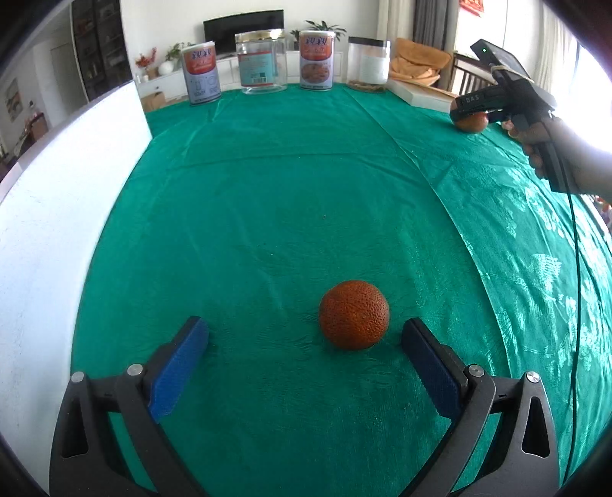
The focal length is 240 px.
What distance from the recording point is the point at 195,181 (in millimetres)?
188

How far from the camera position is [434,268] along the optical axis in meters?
0.13

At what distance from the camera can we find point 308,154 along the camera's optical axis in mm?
209

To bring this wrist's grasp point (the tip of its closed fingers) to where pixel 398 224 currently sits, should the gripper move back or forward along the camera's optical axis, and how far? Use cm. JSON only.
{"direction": "forward", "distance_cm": 2.4}

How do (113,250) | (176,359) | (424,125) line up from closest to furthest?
1. (176,359)
2. (113,250)
3. (424,125)

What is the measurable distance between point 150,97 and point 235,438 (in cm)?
286.4

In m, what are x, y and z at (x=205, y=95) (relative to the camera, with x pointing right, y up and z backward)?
(-0.175, 0.286, -0.329)

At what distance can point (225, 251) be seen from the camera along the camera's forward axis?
0.14 m

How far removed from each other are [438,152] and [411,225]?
146 millimetres

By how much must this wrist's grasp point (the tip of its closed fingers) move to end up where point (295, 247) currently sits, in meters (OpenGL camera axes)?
(-0.004, 0.039, -0.013)

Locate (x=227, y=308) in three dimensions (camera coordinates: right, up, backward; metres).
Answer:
(-0.040, -0.029, -0.120)

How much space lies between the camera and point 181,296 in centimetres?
12.3

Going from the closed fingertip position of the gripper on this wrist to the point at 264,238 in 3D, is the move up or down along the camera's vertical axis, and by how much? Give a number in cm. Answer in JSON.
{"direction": "up", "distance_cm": 4.4}

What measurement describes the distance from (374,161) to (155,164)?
23.3cm

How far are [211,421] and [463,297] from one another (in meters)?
0.15

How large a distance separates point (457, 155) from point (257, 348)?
0.29 m

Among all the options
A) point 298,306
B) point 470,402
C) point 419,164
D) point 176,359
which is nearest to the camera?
point 470,402

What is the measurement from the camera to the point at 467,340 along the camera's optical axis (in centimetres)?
10.4

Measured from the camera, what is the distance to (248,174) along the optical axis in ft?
0.62

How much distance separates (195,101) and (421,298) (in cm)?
45.6

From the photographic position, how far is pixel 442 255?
0.455 feet

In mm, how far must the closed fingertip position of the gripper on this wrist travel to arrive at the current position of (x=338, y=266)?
35

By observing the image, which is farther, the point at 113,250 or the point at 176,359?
the point at 113,250

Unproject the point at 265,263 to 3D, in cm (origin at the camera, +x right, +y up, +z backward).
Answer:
(-2.2, -0.6, -13.7)

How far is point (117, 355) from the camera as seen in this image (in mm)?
98

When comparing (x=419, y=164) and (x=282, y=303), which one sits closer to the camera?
(x=282, y=303)

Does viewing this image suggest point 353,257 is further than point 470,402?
Yes
